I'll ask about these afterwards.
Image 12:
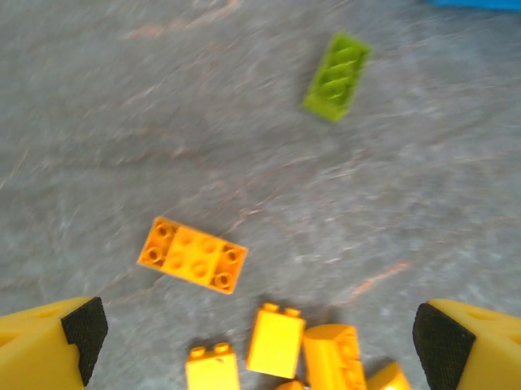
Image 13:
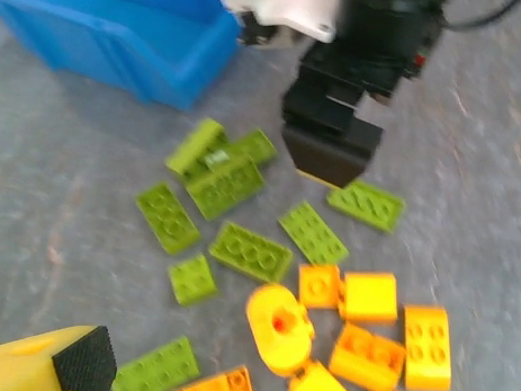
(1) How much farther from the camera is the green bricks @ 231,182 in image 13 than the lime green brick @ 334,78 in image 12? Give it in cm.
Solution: 15.8
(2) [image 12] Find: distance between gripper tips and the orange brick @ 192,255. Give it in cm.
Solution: 12.3
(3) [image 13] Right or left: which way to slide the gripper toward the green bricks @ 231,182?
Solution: left
